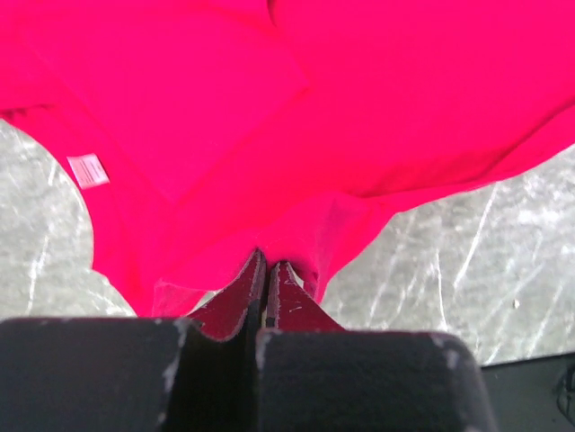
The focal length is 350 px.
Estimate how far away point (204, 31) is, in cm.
29.3
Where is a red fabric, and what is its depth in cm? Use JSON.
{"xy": [246, 125], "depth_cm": 31.5}
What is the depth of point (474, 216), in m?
0.367
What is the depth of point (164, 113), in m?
0.303
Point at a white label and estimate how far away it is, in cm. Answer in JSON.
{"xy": [86, 166], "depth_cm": 30.1}
